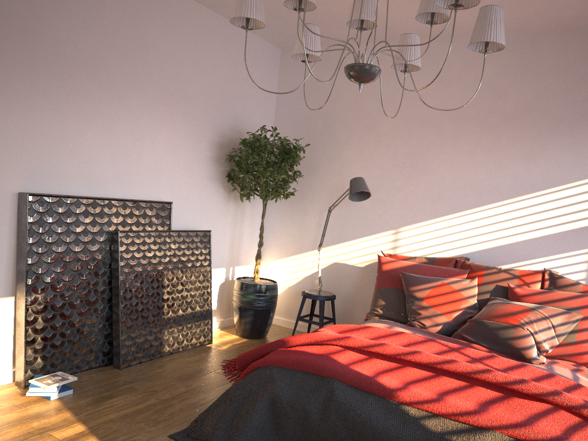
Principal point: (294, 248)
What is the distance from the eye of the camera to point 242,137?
5017mm

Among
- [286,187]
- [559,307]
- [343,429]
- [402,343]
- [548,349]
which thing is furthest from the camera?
[286,187]

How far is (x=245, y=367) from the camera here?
3223 millimetres

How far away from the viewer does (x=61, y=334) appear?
343 cm

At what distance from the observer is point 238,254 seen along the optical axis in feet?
17.1

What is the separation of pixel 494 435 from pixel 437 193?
8.87 ft

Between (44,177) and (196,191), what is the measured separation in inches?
57.4

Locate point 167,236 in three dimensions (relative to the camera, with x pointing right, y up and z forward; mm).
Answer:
(-1018, 94, 4109)

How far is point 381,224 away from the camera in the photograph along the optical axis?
191 inches

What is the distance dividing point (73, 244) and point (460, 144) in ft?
10.6

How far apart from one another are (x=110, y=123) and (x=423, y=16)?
230cm

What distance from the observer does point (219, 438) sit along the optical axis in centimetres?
268

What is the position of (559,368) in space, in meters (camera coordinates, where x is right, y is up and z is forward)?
(1.63, -0.74, 3.12)

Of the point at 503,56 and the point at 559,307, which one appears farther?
the point at 503,56

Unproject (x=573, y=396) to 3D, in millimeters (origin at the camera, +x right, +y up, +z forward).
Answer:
(1280, -678, 2330)

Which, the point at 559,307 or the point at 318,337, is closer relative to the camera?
the point at 318,337

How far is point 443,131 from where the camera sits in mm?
4517

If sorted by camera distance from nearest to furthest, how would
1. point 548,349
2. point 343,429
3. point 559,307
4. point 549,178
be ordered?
point 343,429 < point 548,349 < point 559,307 < point 549,178

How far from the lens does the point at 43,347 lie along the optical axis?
3332mm

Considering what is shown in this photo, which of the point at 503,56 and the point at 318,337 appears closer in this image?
the point at 318,337

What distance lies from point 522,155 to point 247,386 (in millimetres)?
2966

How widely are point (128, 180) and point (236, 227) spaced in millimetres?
1444

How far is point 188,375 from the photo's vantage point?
3.75 metres
